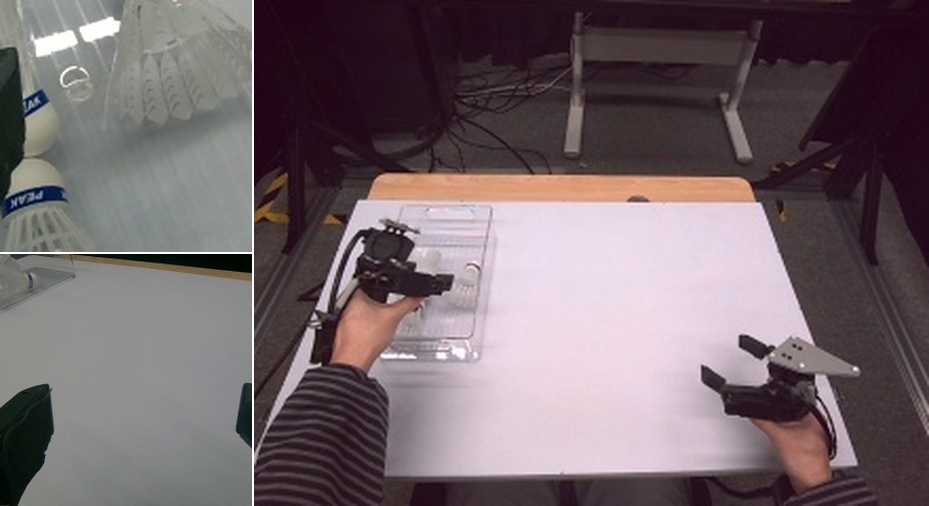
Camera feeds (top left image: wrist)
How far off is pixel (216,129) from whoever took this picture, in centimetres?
approx. 19.5 centimetres
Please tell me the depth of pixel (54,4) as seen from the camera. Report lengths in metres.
approx. 0.200 metres
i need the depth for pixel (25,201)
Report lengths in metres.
approx. 0.150 metres
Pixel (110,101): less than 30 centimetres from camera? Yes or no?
yes
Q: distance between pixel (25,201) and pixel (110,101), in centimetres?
approx. 6.4 centimetres
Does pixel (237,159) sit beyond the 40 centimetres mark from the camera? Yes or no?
no
